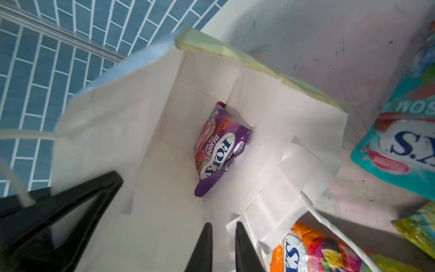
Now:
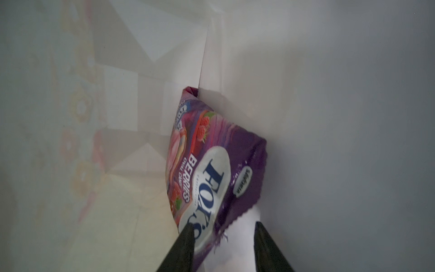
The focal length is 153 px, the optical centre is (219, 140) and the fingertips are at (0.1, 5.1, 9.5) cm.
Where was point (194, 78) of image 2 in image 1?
[224, 98]
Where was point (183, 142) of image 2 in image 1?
[213, 129]
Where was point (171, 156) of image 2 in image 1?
[203, 136]
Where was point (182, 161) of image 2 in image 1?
[210, 138]
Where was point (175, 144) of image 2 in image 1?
[207, 130]
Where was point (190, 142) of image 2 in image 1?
[217, 129]
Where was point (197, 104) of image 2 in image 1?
[224, 111]
